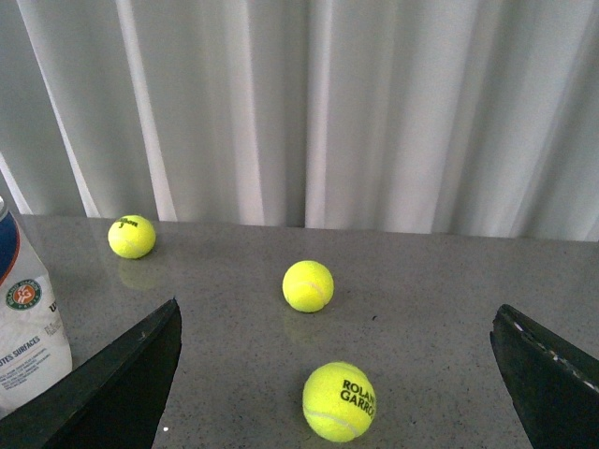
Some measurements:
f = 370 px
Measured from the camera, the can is 33.8 cm away.
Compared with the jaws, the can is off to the left.
